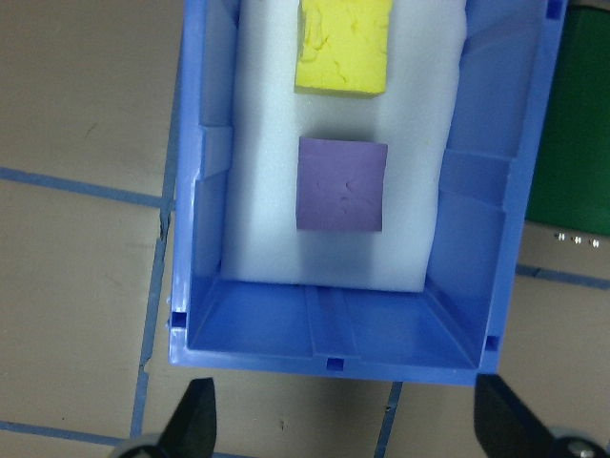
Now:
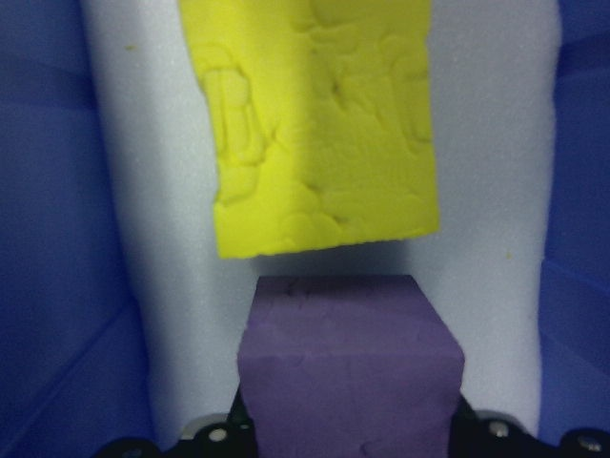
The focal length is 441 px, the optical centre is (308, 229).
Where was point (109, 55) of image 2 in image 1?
[249, 2]
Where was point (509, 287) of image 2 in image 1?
[425, 160]
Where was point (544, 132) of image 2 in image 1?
[453, 79]
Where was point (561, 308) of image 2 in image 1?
[447, 170]
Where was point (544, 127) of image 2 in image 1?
[453, 77]
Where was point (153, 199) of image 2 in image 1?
[255, 77]
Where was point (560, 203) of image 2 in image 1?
[455, 116]
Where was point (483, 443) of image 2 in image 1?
on the gripper
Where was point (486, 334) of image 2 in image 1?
[410, 185]
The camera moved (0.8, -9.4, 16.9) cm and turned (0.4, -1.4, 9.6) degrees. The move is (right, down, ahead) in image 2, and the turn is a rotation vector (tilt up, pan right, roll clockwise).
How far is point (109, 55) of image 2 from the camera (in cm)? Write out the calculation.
In image 1: (249, 2)
Lens distortion: small
Corrected for the turn = (249, 2) rotated by (-0.4, 1.4, -9.6) degrees = (224, 19)
Disparity in x = 224 - 109 = 115 px
Pixels from centre = 224 - 308 = -84 px
Depth = (focal length * move right - pixels from centre * move ahead) / disparity = (441 * 0.8 - (-84) * 16.9) / 115 = (352.8 - (-1419.6)) / 115 = 1772.4 / 115 = 15.4 cm
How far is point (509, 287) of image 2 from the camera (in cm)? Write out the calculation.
In image 1: (425, 160)
Lens distortion: small
Corrected for the turn = (425, 160) rotated by (-0.4, 1.4, -9.6) degrees = (423, 143)
Disparity in y = 143 - 287 = -144 px
Pixels from centre = 143 - 229 = -86 px
Depth = (focal length * move down - pixels from centre * move ahead) / disparity = (441 * (-9.4) - (-86) * 16.9) / (-144) = (-4145.4 - (-1453.4)) / (-144) = -2692 / (-144) = 18.7 cm
